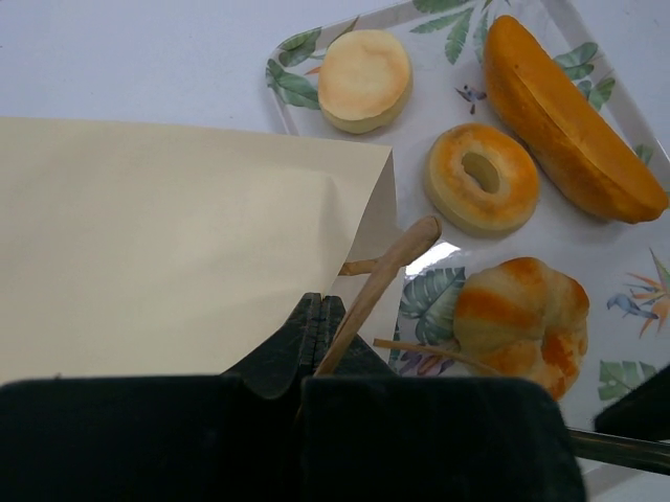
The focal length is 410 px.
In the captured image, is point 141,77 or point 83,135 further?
point 141,77

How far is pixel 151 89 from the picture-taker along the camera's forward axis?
36.9 centimetres

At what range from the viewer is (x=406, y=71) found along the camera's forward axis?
31.9cm

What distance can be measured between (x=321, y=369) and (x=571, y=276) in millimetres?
327

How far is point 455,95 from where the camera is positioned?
1.237 ft

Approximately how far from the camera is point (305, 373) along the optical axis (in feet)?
0.260

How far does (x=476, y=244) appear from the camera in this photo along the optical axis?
34.4 centimetres

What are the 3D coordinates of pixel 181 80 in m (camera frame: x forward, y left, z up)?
(0.373, 0.143, 0.162)

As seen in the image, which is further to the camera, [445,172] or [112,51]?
[112,51]

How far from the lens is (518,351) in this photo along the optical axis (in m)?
0.284

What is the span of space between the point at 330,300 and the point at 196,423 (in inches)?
4.08

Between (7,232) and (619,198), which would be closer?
(7,232)

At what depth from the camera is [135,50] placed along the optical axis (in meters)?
0.378

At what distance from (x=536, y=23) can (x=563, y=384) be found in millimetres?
342

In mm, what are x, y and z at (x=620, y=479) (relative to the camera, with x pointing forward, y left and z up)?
(310, -216, -171)

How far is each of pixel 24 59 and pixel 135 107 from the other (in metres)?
0.115

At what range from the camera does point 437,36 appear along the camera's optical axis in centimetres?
39.1
